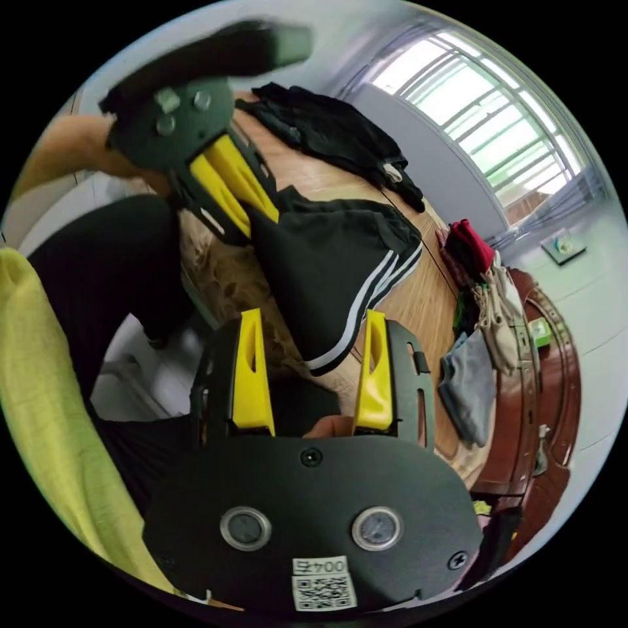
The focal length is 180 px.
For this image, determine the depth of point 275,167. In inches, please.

15 in from the camera.

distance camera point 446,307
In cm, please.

Close to 60 cm.

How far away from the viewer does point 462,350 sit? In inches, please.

It's roughly 17 in from the lens.

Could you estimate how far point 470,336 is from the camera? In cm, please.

That's 47 cm.

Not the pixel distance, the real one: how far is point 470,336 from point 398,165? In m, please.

Roughly 0.83 m in a straight line.

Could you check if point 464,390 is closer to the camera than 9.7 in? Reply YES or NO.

NO

